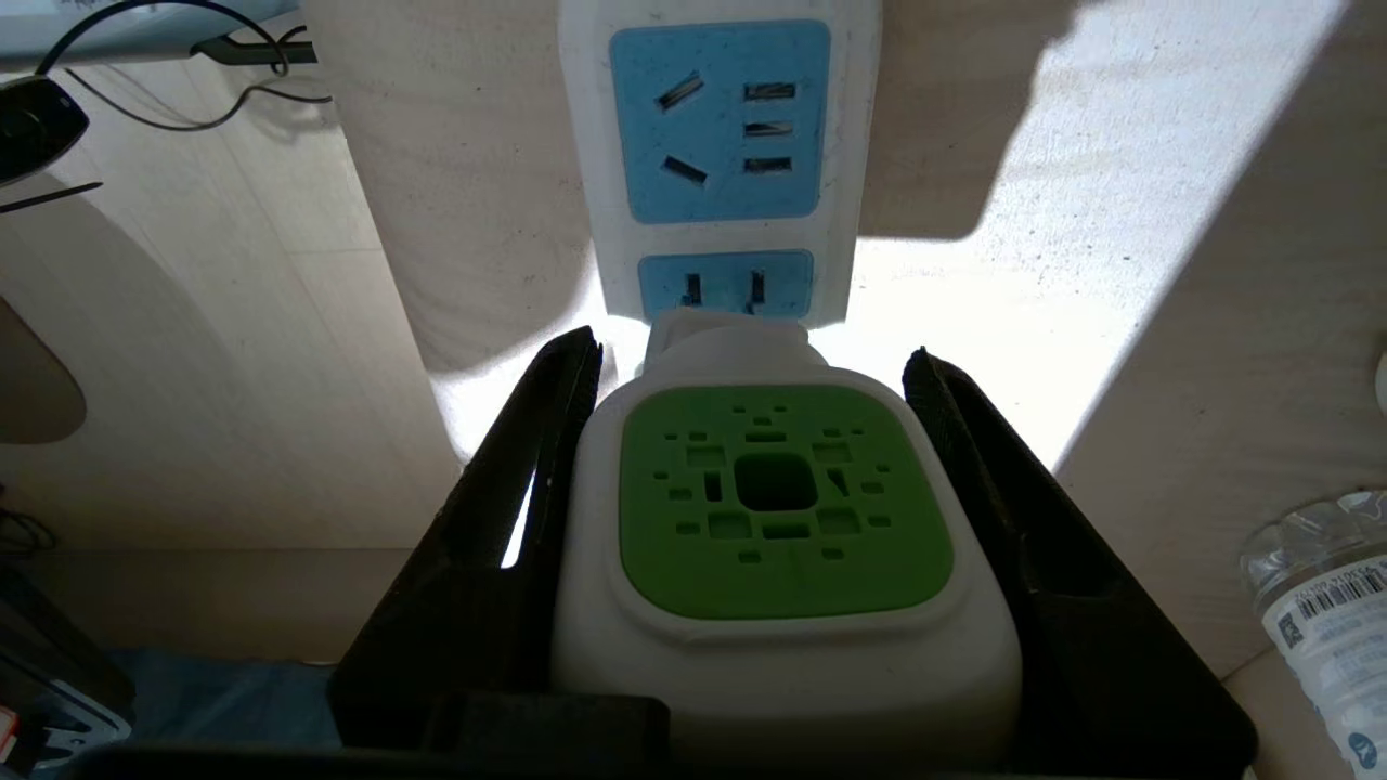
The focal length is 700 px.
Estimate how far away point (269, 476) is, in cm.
160.7
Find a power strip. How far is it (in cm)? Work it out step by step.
Pixel: (724, 85)
Edges: (580, 162), (865, 162)
Size in pixels = 865 - 580 = 285 px
True size ~ 5.2 cm
Depth = focal length * true size / size in pixels = 700 * 5.2 / 285 = 12.8 cm
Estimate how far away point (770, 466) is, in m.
0.085
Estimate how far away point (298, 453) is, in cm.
155.0
